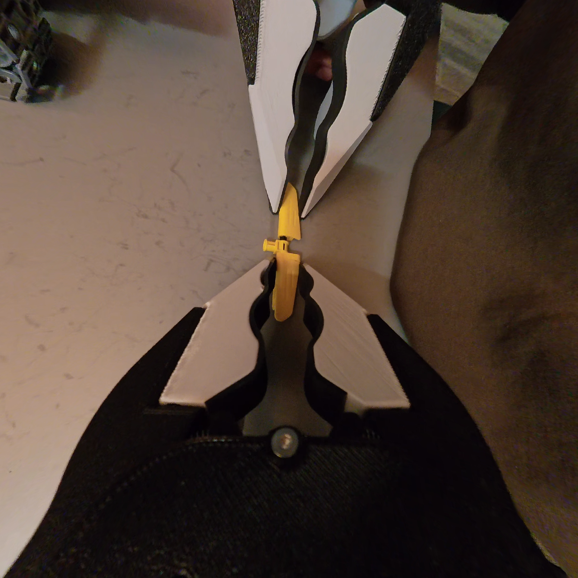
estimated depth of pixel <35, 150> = 133 mm.
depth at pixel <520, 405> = 111 mm.
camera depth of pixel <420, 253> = 159 mm.
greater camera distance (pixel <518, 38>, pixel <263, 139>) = Pixel <518, 38>.
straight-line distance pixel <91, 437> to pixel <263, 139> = 140 mm.
